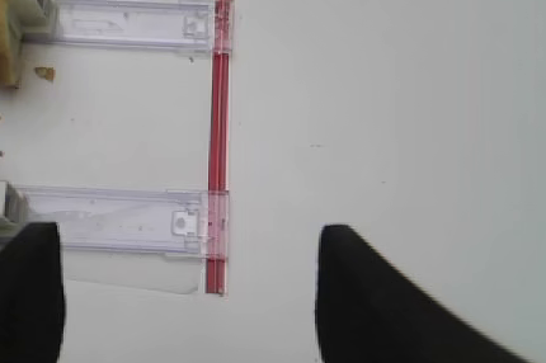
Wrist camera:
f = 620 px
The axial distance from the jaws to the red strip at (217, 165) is 22.7 centimeters.
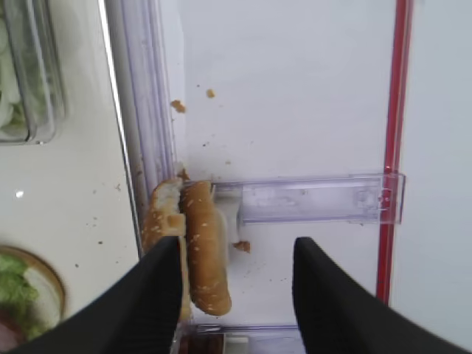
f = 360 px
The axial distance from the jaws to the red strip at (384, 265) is 13.6 centimeters.
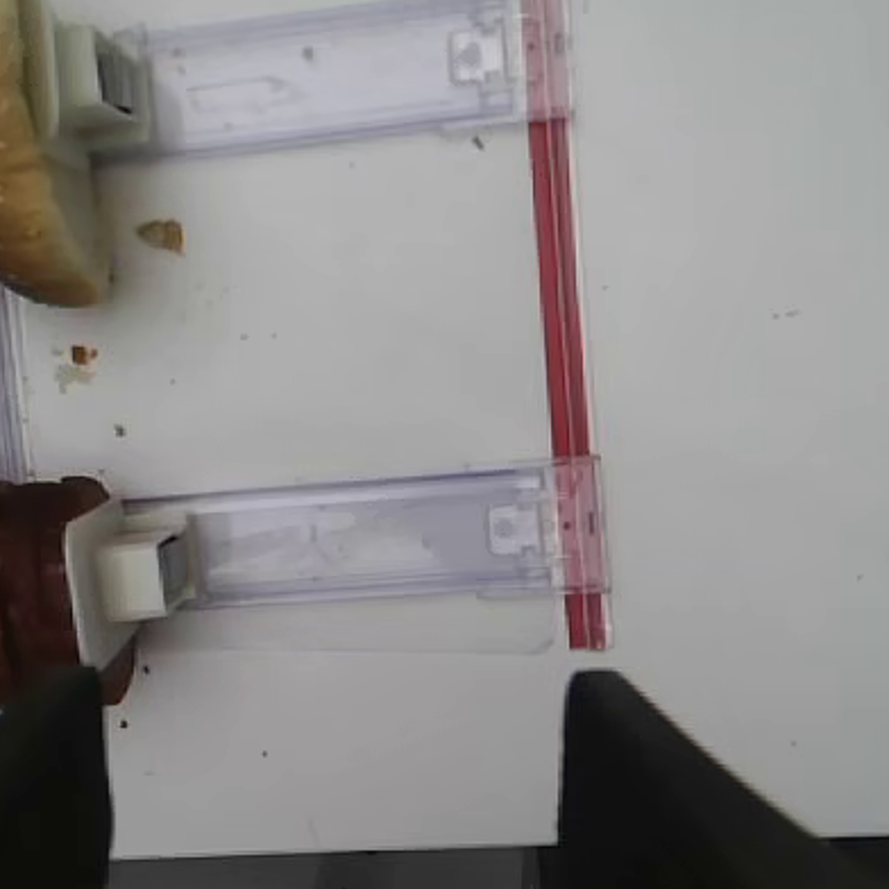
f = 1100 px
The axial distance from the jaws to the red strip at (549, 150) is 21.2 centimeters.
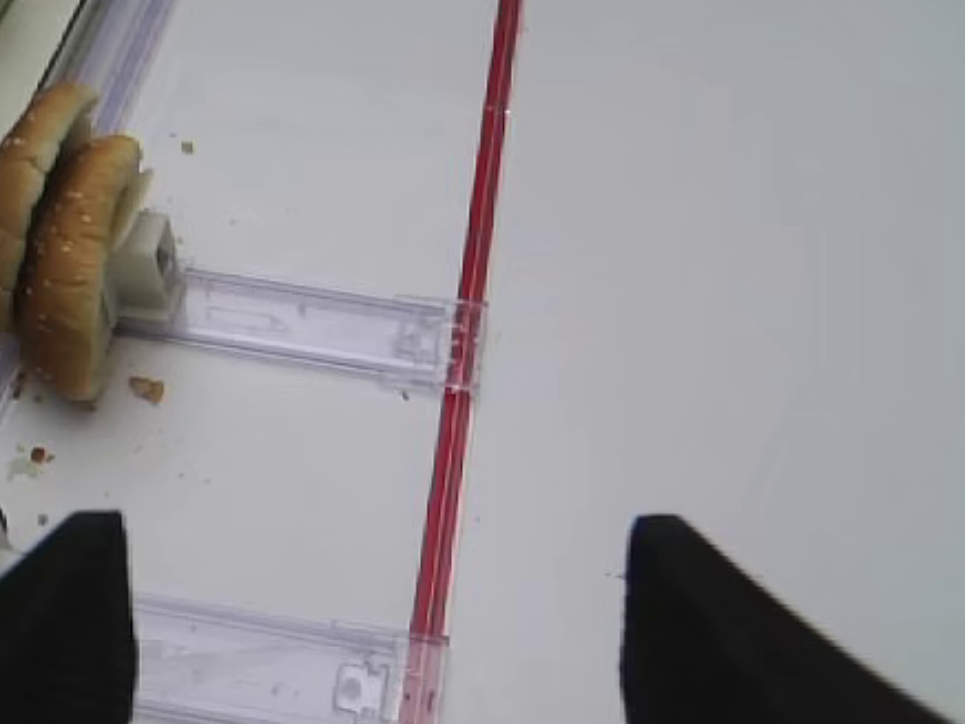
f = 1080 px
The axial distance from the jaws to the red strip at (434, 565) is 19.7 centimeters.
